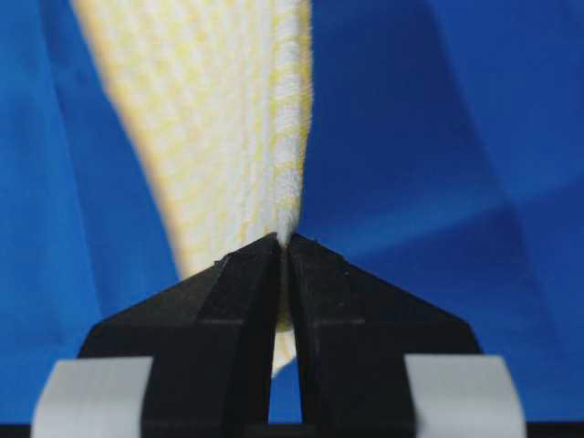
(1) Nearer to camera: the spot at pixel (99, 201), or the spot at pixel (324, 286)?
Solution: the spot at pixel (324, 286)
(2) Which is further off, the spot at pixel (522, 235) or the spot at pixel (318, 264)?
Solution: the spot at pixel (522, 235)
(3) the camera and the spot at pixel (91, 349) less than 20 cm apart? Write 1 for yes and 0 for no.
Solution: 1
(4) how far away is the spot at pixel (346, 117) from the camera in this shot
[cm] Roughly is fine.
Solution: 29 cm
(5) Could you check if the spot at pixel (82, 100) is closer to the camera than 50 cm? Write 1 for yes and 0 for no.
Solution: 1
(6) Quick check: how far is the spot at pixel (82, 100) from the spot at pixel (91, 349) (cm)? Roughly is fine.
Solution: 26 cm
(7) Tell me the distance between the spot at pixel (99, 201) and the spot at pixel (318, 264). [cm] Roughly is fine.
Solution: 21 cm
